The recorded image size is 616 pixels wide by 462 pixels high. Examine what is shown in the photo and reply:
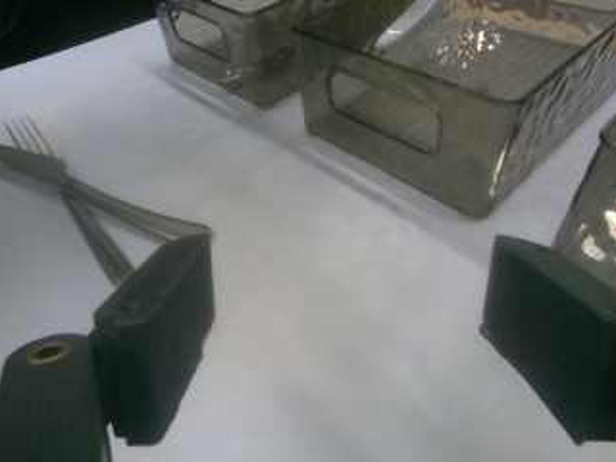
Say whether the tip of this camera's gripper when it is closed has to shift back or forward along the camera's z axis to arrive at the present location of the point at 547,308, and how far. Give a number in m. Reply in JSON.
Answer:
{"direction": "back", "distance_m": 0.033}

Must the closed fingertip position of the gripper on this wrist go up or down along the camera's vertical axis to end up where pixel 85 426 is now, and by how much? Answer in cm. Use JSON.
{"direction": "down", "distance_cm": 1.6}

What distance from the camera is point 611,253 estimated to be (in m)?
0.183

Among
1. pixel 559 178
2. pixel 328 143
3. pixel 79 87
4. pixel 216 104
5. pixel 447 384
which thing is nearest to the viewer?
pixel 447 384

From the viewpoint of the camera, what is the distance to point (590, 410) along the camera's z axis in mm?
71

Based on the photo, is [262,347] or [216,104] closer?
[262,347]

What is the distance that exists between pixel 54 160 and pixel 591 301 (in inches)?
13.16

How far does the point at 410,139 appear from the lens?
0.786 feet

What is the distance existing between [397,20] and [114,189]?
25.0 centimetres

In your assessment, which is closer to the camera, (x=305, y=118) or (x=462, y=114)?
(x=462, y=114)

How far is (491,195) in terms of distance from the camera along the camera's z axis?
0.227m

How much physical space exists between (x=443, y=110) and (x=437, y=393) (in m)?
0.134

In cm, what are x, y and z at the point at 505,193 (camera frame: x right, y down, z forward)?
(11.4, -2.2, 24.1)

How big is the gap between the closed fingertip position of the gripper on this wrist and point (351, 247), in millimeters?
123

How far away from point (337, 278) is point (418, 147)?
0.089 metres

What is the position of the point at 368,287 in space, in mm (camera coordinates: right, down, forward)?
(31, 29, 215)

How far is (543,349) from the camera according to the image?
0.267ft

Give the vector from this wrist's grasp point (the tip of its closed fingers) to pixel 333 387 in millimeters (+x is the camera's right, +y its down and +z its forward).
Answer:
(2, 61, 69)

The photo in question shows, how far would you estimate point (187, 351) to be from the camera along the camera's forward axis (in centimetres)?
8.1

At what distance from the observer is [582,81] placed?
0.239 meters

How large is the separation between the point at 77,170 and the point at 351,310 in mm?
230

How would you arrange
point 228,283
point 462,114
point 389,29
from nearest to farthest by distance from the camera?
point 462,114 → point 228,283 → point 389,29

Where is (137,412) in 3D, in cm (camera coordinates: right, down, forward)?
(-2.7, 2.9, 6.7)

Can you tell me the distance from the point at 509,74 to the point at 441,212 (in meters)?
0.182

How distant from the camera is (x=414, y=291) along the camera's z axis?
211 millimetres

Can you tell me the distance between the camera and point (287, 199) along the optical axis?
0.267m

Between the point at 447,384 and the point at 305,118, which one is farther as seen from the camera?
the point at 305,118
